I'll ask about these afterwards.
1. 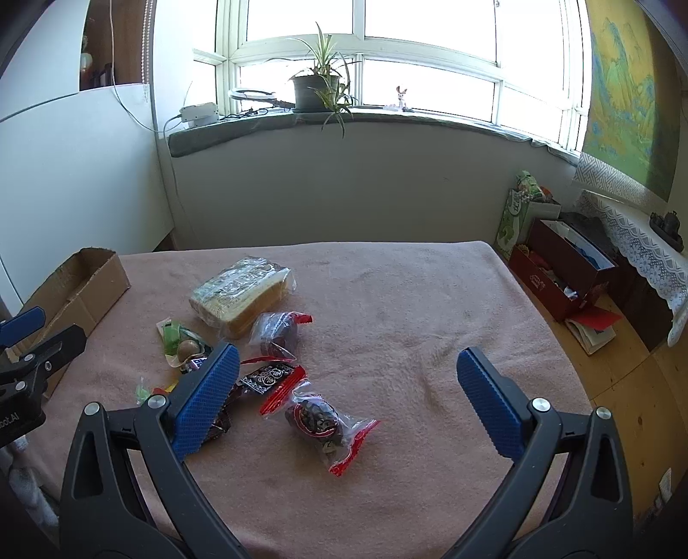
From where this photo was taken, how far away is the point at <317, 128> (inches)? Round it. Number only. 26
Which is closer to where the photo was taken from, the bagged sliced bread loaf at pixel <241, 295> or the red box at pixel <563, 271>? bagged sliced bread loaf
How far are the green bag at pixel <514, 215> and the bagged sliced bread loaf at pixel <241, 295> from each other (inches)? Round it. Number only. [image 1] 35
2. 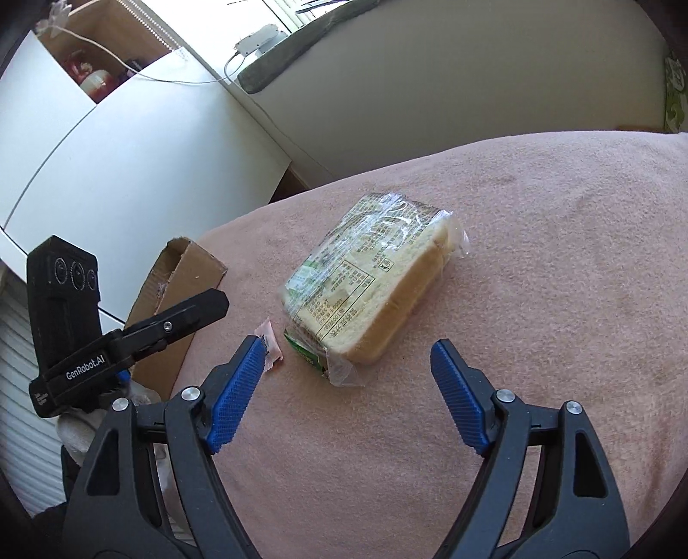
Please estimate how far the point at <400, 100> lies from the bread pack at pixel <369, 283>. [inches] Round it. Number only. 21
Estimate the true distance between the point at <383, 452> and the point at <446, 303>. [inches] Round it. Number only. 4
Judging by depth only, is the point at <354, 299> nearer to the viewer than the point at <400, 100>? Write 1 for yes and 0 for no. 1
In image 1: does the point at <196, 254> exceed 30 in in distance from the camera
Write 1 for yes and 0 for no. 0
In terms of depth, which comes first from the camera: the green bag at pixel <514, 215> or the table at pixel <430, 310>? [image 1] table
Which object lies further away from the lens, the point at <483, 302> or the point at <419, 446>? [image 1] point at <483, 302>
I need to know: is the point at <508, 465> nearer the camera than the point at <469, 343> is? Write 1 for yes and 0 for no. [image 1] 1
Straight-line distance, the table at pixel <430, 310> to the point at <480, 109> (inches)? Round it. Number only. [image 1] 63
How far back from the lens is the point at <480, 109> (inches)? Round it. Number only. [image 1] 49
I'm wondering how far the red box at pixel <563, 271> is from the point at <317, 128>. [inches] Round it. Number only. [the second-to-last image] 33
